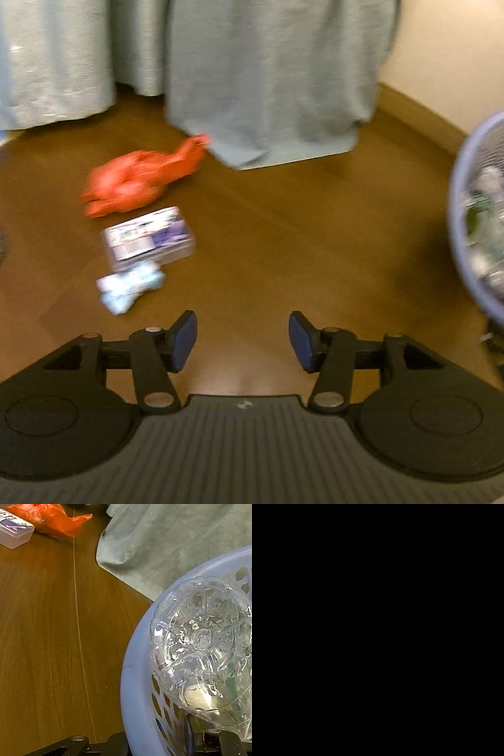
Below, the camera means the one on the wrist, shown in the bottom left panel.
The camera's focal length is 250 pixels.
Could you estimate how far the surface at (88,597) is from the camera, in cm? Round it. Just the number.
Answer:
38
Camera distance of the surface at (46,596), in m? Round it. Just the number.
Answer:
0.33
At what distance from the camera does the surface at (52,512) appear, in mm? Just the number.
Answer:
410
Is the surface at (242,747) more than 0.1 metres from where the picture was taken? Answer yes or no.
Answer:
no
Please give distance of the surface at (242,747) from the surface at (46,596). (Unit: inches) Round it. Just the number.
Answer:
12
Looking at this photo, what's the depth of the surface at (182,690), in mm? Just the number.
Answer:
112
